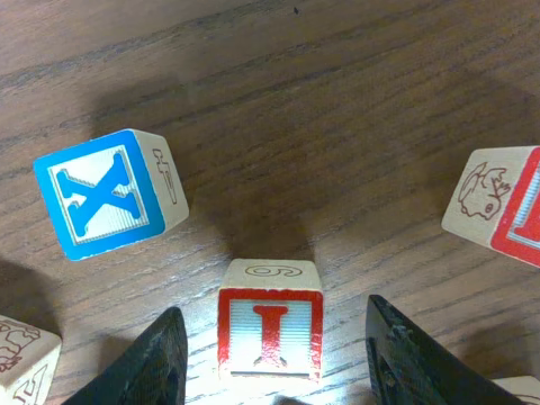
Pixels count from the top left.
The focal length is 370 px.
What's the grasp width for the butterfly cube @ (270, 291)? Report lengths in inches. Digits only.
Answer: 1.1
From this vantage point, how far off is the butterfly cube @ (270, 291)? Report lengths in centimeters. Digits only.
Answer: 10.0
